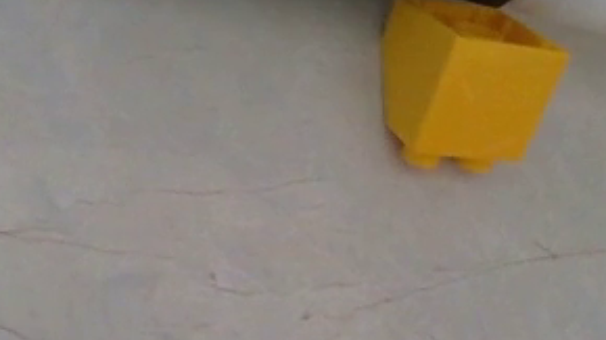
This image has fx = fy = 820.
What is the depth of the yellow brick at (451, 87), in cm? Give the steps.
Actual size: about 3.9 cm
Edge pixels: (383, 74), (545, 105)
Size in pixels = sqrt((545 - 383)^2 + (105 - 74)^2) = 165 px
Distance from the camera = focal length * actual size / size in pixels = 820 * 3.9 / 165 = 19.4 cm
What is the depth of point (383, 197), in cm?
20.5
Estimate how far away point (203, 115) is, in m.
0.192
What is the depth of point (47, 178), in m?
0.178
